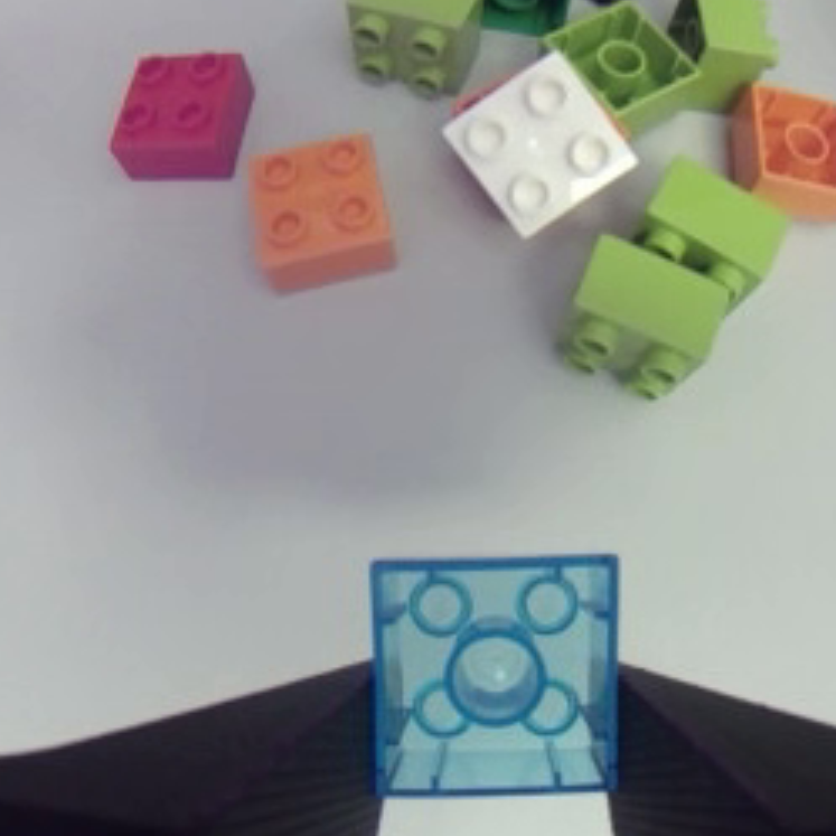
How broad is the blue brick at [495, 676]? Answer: 3.4 cm
